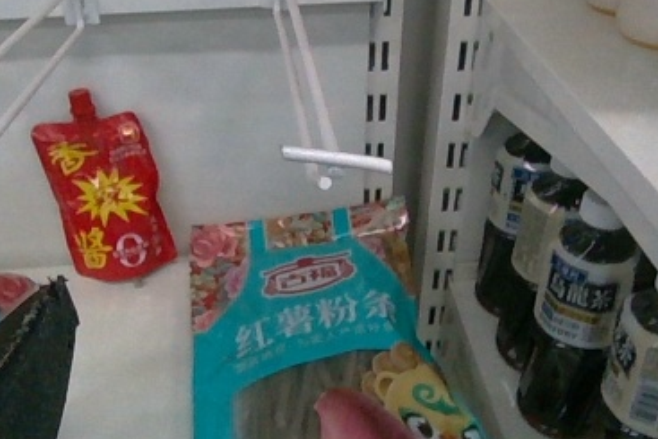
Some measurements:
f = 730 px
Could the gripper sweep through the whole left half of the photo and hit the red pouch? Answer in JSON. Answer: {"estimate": "yes"}
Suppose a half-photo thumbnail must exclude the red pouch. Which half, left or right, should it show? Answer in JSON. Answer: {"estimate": "right"}
